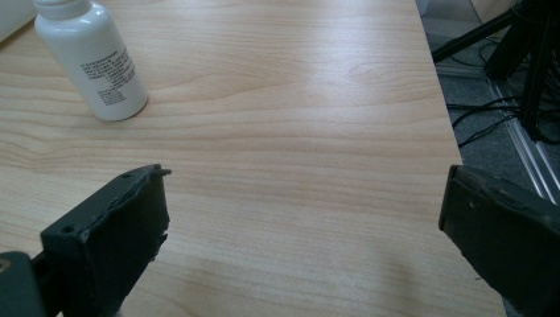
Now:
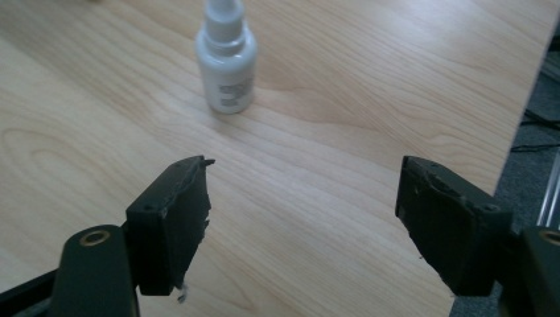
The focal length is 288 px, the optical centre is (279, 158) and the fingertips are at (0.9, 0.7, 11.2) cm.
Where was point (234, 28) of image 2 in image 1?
out of view
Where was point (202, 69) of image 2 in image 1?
[52, 49]
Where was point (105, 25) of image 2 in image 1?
out of view
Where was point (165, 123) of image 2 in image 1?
[46, 153]
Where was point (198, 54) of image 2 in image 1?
[39, 31]
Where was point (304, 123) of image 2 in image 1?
[213, 101]
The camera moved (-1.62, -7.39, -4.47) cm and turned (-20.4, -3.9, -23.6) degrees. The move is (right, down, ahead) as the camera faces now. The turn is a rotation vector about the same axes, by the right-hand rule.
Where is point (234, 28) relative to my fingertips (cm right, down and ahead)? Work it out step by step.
In image 1: out of view, so can't triangulate
Estimated depth ≈ 12.9 cm
Right of the camera = (x - centre x) · depth / focal length = (234 - 279) · 12.9 / 288 = -2.0 cm
Down from the camera = (y - centre y) · depth / focal length = (28 - 158) · 12.9 / 288 = -5.8 cm
From the fingertips = (right, down, depth) - fingertips = (-2.0, -5.8, 12.9) - (0.9, 0.7, 11.2) = (-2.9, -6.5, 1.7) cm
Between the fingers? no
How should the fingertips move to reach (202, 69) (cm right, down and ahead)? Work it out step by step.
In image 1: (52, 49)
Lens distortion: small
Without the rotation = (52, 49) rotated by (20.4, 3.9, 23.6) degrees = (120, -191)
Shift in y = -191 - 69 = -260 px
Pixels from centre = -191 - 158 = -349 px
Depth = (focal length · move down - pixels from centre · move ahead) / shift = (288 · (-7.39) - (-349) · (-4.47)) / (-260) = (-2128.32 - 1560.03) / (-260) = -3688.35 / (-260) = 14.2 cm
Right of the camera = (x - centre x) · depth / focal length = (202 - 279) · 14.2 / 288 = -3.8 cm
Down from the camera = (y - centre y) · depth / focal length = (69 - 158) · 14.2 / 288 = -4.4 cm
From the fingertips = (right, down, depth) - fingertips = (-3.8, -4.4, 14.2) - (0.9, 0.7, 11.2) = (-4.7, -5.1, 3.0) cm
Between the fingers? no
